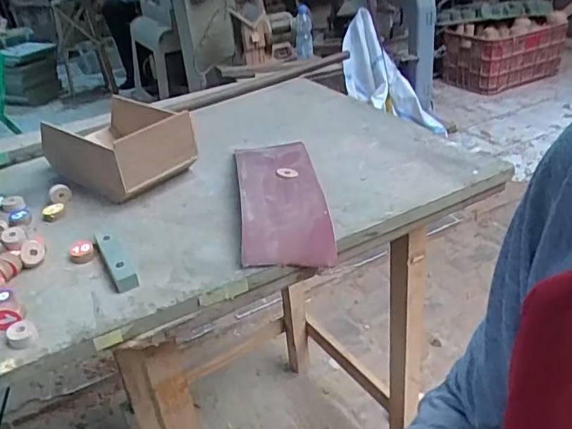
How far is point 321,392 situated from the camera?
1.339 m

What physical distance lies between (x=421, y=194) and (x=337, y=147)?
174 mm

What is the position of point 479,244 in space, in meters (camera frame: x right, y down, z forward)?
(0.635, 0.098, 1.740)

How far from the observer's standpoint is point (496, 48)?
2.557 m

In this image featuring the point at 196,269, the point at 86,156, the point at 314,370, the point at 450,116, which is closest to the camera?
the point at 196,269

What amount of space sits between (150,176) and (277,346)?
2.818 ft

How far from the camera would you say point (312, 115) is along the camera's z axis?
0.867 m

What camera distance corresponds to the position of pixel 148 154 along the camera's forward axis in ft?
2.143

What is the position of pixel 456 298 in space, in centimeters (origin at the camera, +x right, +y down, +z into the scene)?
(50.2, 24.5, 155.6)

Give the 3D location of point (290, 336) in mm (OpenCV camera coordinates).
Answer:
(11, 295, 1285)

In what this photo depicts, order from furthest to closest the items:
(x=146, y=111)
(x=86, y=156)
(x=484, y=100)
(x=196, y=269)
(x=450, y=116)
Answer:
(x=484, y=100)
(x=450, y=116)
(x=146, y=111)
(x=86, y=156)
(x=196, y=269)

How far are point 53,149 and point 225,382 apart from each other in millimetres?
847

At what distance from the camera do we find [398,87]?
6.893ft

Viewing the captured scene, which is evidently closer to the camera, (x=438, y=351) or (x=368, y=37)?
(x=438, y=351)

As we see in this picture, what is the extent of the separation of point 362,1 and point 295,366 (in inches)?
54.07

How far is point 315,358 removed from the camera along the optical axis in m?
1.397

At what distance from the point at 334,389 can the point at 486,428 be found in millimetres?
1025

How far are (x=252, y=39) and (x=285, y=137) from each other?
114.1 centimetres

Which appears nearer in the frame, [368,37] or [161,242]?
[161,242]

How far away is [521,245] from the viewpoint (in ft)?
0.926

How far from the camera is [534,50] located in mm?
2613

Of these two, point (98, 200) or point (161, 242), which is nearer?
point (161, 242)

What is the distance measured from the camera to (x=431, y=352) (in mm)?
1408
